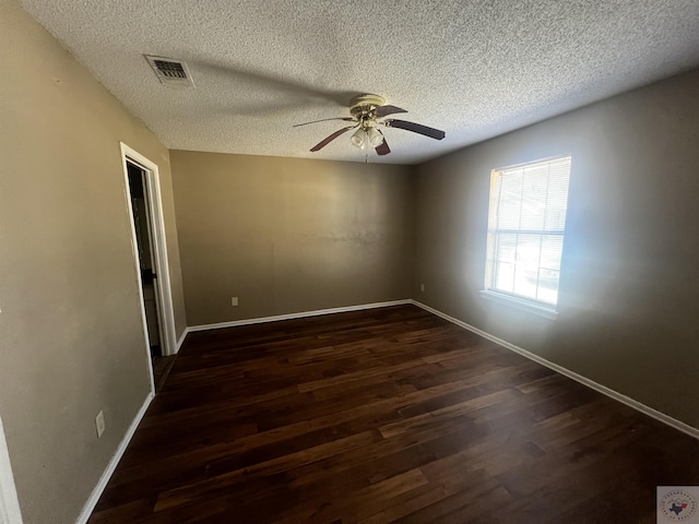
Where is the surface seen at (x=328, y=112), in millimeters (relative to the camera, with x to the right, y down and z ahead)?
(-179, -1251, 2273)

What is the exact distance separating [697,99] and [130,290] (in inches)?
155

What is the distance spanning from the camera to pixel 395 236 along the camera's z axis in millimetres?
4578

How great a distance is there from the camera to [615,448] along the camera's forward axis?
1692mm

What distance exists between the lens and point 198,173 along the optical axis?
136 inches

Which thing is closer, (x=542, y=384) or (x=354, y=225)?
(x=542, y=384)

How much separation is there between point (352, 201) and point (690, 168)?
330 cm

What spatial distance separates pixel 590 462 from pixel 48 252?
3020 mm

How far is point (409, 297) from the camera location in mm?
4863

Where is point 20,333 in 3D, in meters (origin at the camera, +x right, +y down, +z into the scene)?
(-1.24, 0.27, 1.02)

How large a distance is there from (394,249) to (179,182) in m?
3.24

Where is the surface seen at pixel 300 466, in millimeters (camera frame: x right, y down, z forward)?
(-286, 1204, 1594)

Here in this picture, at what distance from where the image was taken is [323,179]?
13.2 ft

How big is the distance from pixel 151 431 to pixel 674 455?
3.33 meters

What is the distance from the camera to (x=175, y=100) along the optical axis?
6.65ft

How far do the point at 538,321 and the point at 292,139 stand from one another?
127 inches

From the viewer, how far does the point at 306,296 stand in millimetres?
4148

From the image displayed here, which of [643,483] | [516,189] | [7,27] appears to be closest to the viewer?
[7,27]

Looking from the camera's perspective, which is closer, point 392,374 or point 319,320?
point 392,374

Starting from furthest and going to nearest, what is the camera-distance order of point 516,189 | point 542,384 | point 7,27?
point 516,189, point 542,384, point 7,27

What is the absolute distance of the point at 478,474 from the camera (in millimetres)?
1539

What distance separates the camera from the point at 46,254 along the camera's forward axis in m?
1.17

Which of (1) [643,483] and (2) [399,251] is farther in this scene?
(2) [399,251]
